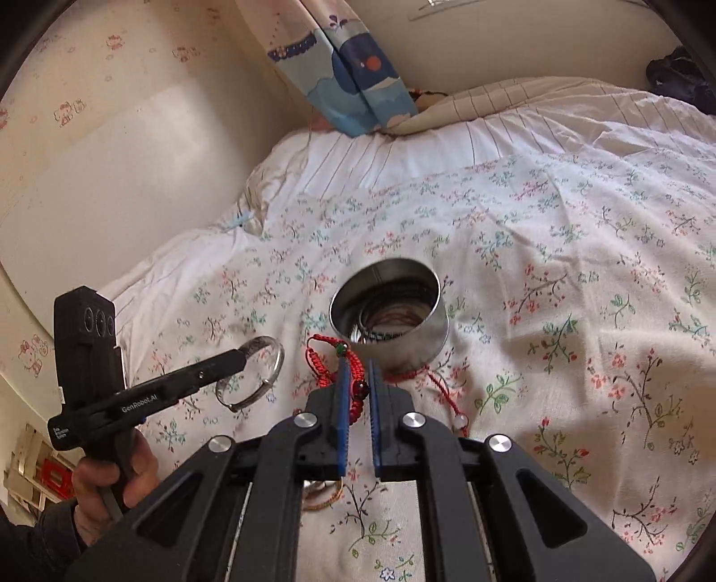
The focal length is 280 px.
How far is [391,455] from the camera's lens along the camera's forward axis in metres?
0.069

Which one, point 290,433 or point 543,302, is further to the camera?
point 543,302

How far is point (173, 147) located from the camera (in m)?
0.653

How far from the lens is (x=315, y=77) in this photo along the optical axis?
27.29 inches

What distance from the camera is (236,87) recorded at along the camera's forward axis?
787 mm

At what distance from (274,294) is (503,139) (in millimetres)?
539

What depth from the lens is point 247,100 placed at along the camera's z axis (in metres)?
0.841

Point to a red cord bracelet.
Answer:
(353, 371)

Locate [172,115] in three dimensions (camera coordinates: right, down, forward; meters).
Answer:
(-0.644, -0.637, 0.617)

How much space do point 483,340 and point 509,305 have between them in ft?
0.120

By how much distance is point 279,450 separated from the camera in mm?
65

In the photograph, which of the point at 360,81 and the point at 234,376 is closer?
the point at 234,376

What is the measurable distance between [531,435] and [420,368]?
4.47 inches

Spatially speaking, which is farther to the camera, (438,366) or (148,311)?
(148,311)

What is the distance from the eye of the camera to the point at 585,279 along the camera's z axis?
15.1 centimetres

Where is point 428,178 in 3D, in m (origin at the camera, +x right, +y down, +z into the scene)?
(0.133, -0.234, 0.481)

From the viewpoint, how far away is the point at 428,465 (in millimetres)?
60

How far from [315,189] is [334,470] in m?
0.690
